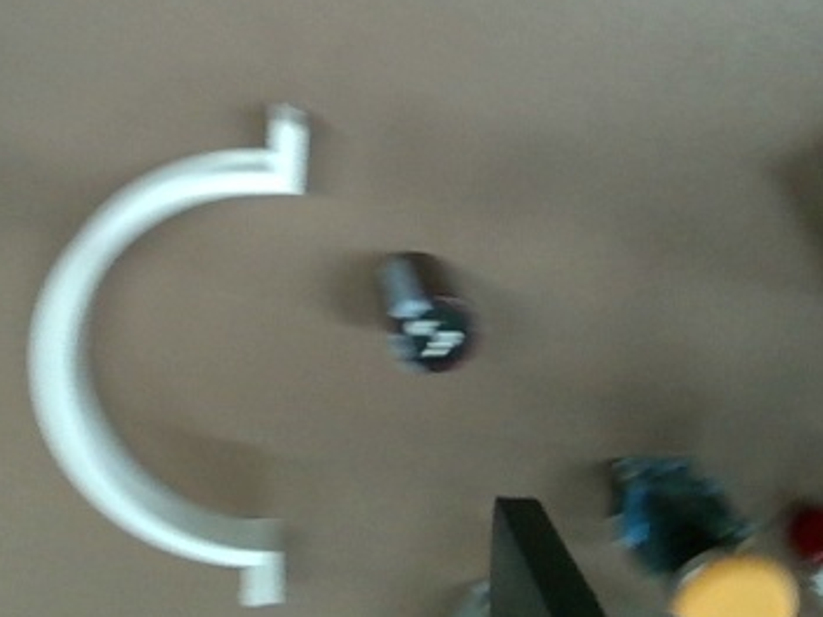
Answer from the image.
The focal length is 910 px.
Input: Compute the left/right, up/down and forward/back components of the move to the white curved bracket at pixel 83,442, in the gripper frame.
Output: Left by 0.064 m; down by 0.041 m; forward by 0.171 m.
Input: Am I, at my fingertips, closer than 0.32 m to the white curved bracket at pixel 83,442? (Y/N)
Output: Y.
